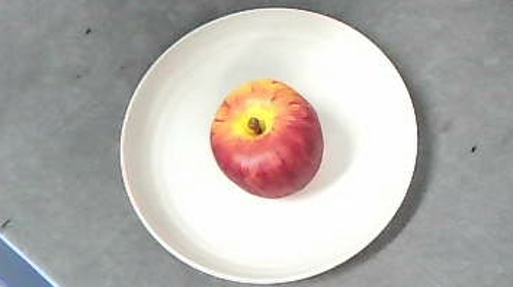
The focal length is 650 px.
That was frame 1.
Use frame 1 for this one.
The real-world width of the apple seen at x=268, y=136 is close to 0.073 m.
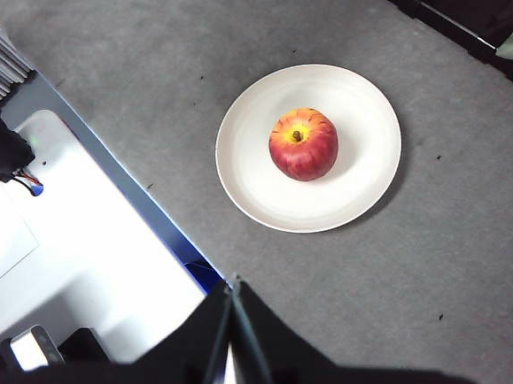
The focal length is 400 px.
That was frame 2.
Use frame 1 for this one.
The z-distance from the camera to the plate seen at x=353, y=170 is 0.451 m.
